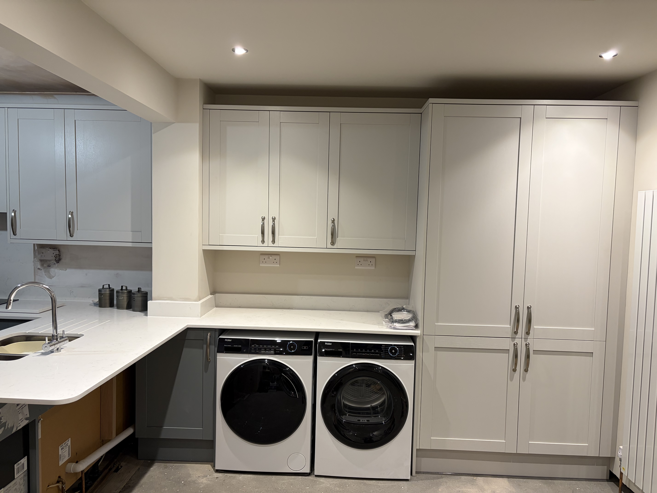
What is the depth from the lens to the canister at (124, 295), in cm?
354.8
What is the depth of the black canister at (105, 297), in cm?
359.6
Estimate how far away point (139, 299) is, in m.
3.434
